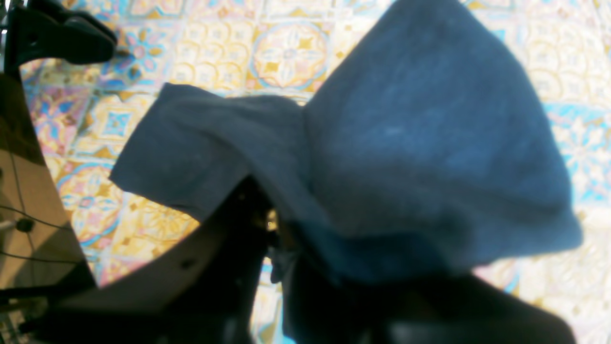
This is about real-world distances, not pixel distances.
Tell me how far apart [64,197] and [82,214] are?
1.25 inches

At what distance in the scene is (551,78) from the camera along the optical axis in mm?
235

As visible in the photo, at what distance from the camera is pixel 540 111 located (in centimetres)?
22.5

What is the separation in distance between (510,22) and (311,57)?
196mm

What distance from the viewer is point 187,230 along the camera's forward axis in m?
0.25

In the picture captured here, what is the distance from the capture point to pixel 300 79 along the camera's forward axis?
0.875 ft

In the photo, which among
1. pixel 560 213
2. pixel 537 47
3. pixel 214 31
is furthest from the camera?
pixel 214 31

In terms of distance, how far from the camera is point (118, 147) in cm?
27.8

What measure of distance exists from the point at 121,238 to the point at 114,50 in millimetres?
208

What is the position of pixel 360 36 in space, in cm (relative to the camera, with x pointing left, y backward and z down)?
(-5.6, -26.8, -14.0)

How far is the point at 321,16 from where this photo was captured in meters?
0.28

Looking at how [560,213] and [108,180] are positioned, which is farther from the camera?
[108,180]

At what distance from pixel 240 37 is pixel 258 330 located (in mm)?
292

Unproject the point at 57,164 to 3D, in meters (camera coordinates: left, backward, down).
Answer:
(0.270, -0.283, -0.009)

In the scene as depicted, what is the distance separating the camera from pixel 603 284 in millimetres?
194

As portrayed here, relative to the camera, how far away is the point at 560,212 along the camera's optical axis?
199mm

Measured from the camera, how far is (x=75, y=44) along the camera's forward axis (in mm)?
260

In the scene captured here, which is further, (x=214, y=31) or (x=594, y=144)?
(x=214, y=31)

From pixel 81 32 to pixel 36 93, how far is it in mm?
122

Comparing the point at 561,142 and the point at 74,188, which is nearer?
the point at 561,142

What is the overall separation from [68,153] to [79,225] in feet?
0.27

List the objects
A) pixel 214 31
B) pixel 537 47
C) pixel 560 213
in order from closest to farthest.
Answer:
pixel 560 213 < pixel 537 47 < pixel 214 31

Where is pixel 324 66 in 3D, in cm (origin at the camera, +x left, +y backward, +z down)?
(-1.9, -26.7, -10.8)
